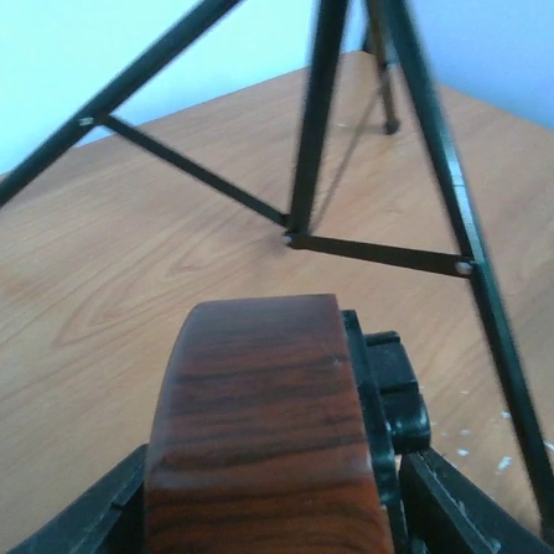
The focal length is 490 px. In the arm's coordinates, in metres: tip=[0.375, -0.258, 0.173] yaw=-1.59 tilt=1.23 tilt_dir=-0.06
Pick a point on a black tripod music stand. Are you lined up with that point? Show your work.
Black tripod music stand: pixel (470, 265)
Where the gripper would land if lowered straight down: (284, 476)
Offset right in the picture ≈ 0.092 m
Offset up in the picture ≈ 0.128 m
Picture right, in the arm's axes = (cos(yaw), sin(yaw)) = (cos(-1.59), sin(-1.59)) = (-0.019, -1.000)
Picture up, in the arm's axes = (-sin(yaw), cos(yaw)) = (1.000, -0.019)
Move = offset right × picture right + offset up × picture up = 0.092 × (-0.019, -1.000) + 0.128 × (1.000, -0.019) = (0.126, -0.094) m
Target = tip + move = (0.375, -0.258) + (0.126, -0.094) = (0.501, -0.352) m
Distance to move = √(0.126² + (-0.094)²) = 0.157 m
Lined up (within 0.02 m)? 0.157 ≥ 0.02, so no
